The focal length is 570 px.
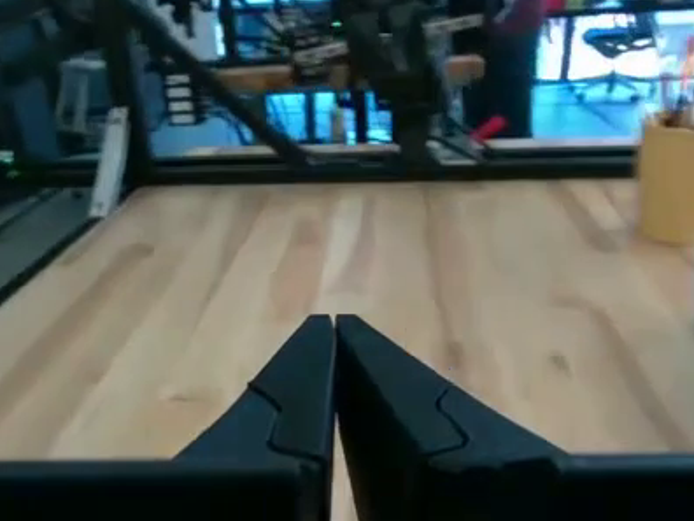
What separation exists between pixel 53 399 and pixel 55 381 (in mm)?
20

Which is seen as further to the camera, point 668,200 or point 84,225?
point 84,225

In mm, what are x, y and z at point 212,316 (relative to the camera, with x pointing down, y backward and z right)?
(45, -449, -108)

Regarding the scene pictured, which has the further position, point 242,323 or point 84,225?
point 84,225

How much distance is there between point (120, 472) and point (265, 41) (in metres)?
2.16

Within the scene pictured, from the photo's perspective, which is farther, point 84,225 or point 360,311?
point 84,225

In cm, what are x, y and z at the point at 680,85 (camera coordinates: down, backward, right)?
(-15.9, -54.0, 30.1)

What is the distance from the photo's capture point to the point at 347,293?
0.48 metres

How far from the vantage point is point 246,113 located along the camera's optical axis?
2.299 ft

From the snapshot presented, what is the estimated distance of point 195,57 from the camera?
68.2 centimetres

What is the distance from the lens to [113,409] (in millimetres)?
348

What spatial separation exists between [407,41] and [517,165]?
254 mm

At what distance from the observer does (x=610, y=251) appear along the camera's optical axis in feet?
1.74

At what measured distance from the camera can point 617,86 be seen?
4.44 meters

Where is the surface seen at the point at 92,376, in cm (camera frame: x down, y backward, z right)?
(8.0, -38.0, -17.6)

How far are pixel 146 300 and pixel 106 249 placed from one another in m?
0.13

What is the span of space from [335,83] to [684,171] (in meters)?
0.32

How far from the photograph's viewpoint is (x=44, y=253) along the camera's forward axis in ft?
1.84

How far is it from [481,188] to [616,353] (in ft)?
1.10

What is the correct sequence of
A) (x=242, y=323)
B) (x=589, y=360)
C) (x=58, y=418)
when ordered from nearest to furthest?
1. (x=58, y=418)
2. (x=589, y=360)
3. (x=242, y=323)

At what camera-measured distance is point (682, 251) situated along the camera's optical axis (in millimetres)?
526

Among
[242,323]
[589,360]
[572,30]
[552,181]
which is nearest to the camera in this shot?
[589,360]

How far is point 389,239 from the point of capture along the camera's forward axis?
1.864 ft
